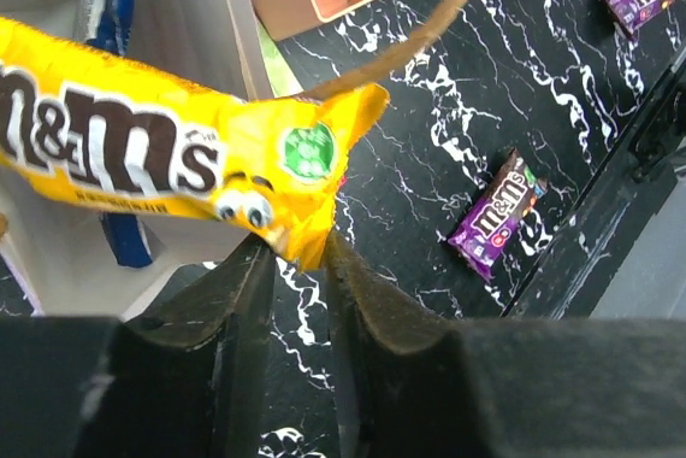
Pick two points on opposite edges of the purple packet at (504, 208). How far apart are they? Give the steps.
Physical size ≈ 10.8 cm
Endpoints: (468, 261), (531, 172)
Size in pixels = √((531 - 468)² + (261 - 172)²) = 109 px
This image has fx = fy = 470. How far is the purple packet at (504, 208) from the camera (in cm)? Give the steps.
Distance = focal length × physical size / size in pixels = 470 × 10.8 / 109 = 46.6 cm
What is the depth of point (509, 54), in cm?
47.1
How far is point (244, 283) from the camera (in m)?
0.096
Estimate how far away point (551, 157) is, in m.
0.514
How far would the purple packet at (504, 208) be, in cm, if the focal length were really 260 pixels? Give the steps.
Distance = focal length × physical size / size in pixels = 260 × 10.8 / 109 = 25.8 cm
